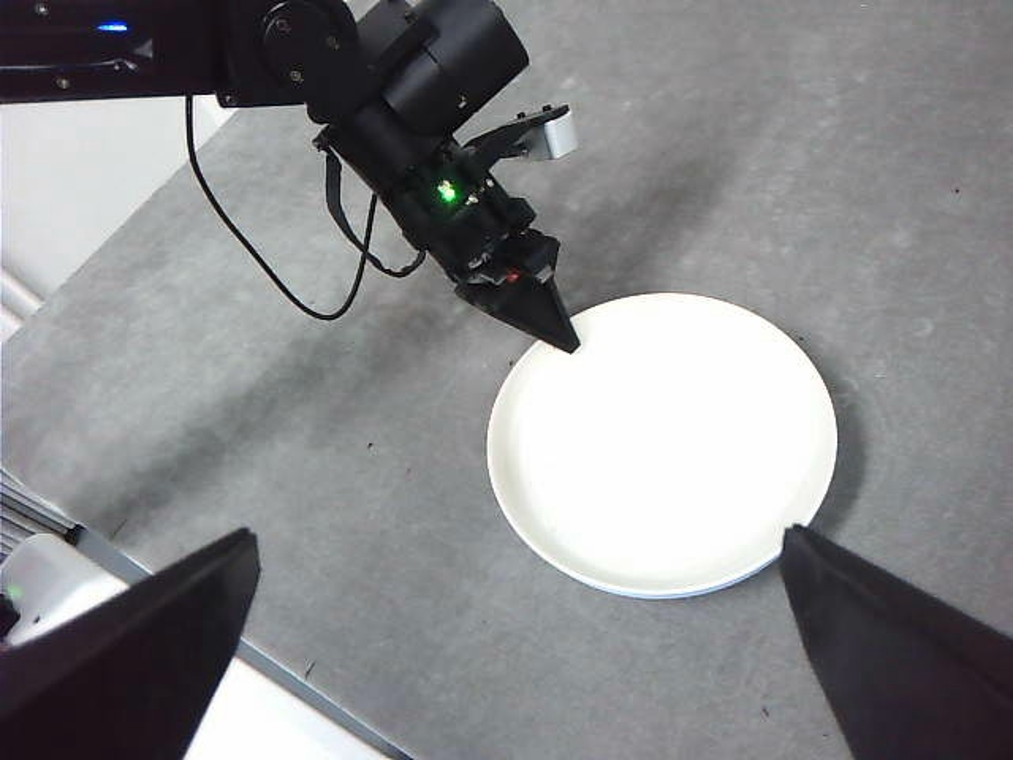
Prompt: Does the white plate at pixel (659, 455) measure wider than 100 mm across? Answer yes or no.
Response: Yes.

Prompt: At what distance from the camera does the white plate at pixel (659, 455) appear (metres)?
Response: 0.453 m.

